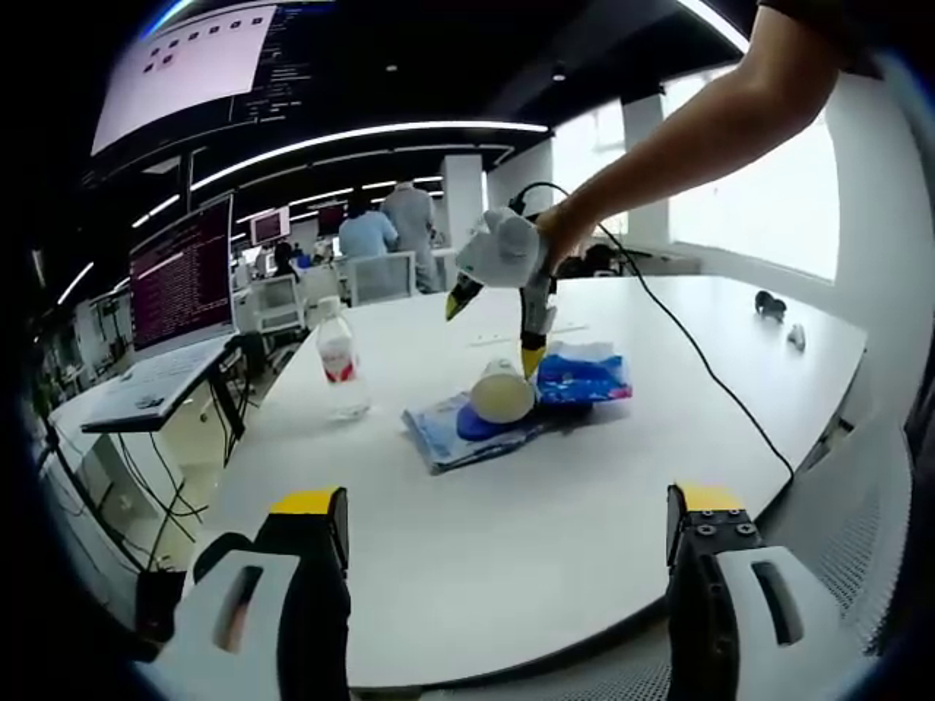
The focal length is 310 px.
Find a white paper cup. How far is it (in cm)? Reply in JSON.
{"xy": [503, 395], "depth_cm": 37.5}
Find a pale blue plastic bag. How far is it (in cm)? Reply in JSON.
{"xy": [443, 431], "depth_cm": 37.8}
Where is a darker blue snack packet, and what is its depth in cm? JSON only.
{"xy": [582, 376], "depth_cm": 41.4}
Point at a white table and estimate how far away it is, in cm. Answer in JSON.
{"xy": [555, 510], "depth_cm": 26.7}
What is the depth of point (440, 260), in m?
3.169
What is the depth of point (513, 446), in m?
0.354
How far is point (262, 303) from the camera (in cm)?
218.0
